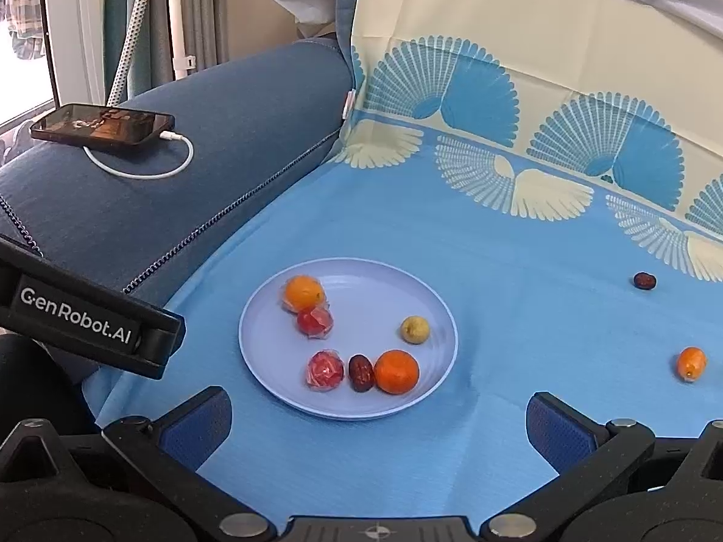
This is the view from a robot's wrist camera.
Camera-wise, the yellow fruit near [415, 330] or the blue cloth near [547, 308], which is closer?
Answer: The yellow fruit
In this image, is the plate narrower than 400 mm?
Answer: Yes
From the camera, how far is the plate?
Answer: 470 mm
